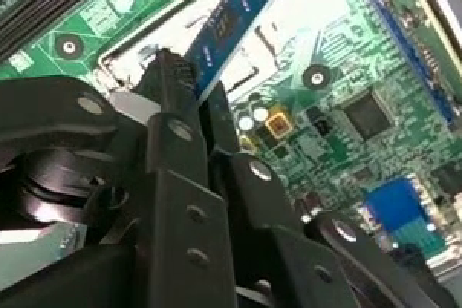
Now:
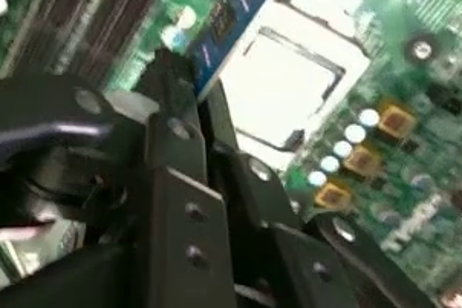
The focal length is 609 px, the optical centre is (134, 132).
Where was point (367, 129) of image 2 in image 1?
[256, 123]
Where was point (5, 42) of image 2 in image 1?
out of view
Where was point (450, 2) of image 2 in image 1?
[349, 49]
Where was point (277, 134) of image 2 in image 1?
hidden
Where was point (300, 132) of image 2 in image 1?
hidden
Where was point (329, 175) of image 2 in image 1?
hidden
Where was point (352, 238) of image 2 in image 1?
on the gripper
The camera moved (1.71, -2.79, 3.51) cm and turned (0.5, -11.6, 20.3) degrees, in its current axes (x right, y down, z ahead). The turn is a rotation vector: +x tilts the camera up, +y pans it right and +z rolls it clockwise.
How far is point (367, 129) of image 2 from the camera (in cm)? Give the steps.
In image 1: (256, 123)
Lens distortion: small
With the camera's turn undone = (256, 123) rotated by (-0.5, 11.6, -20.3) degrees = (378, 61)
Parallax in y = 61 − 129 = -68 px
Pixels from centre = 61 − 132 = -71 px
Depth = (focal length × move down − pixels from centre × move ahead) / parallax = (609 × (-2.79) − (-71) × 3.51) / (-68) = (-1699.11 − (-249.21)) / (-68) = -1449.9 / (-68) = 21.3 cm
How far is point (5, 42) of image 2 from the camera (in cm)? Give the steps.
In image 1: out of view, so can't triangulate
Estimated depth ≈ 20.3 cm
